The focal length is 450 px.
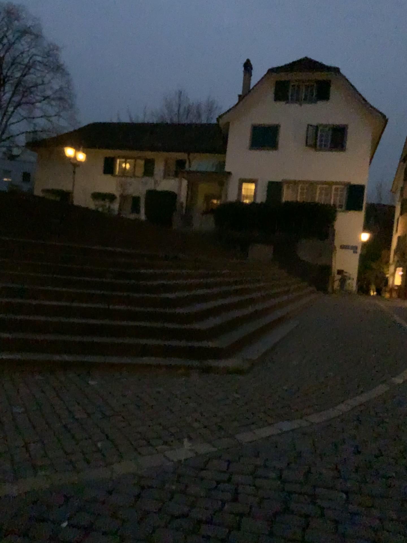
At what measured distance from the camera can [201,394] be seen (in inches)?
166

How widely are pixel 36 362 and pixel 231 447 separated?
2.36 metres

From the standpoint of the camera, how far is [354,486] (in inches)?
109

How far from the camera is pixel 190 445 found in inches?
125

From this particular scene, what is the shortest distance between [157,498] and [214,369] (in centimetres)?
254

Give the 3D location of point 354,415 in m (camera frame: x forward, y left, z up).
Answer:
(4.09, -1.37, -1.35)

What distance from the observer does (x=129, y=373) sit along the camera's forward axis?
462 centimetres

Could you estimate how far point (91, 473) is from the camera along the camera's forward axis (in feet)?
8.86

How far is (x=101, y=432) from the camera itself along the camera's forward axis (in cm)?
325

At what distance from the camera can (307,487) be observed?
269 centimetres

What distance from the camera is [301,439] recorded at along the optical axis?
343 centimetres

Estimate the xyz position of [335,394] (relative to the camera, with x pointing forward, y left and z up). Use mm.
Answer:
(4609, -1346, -1312)

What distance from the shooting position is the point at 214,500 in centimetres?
250

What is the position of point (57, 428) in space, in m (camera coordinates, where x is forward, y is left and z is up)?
(3.25, 1.04, -1.17)

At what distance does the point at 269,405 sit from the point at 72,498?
215 centimetres
